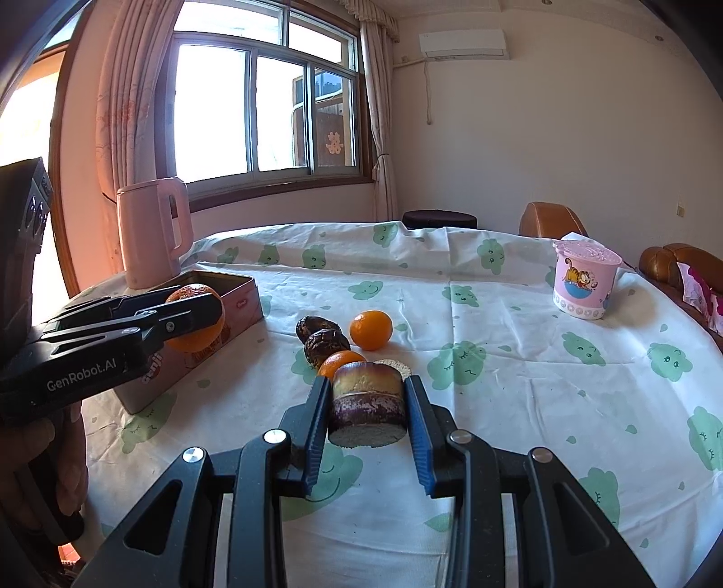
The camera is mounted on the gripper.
If the arm must grab whichever item is horizontally nearer the right edge of the image, which does it take, the tall pink kettle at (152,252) or the large orange at (370,329)?
The large orange.

If the photo were cut vertically halfway between the tall pink kettle and the large orange at (370,329), would the large orange at (370,329) be on the left or right piece?
Right.

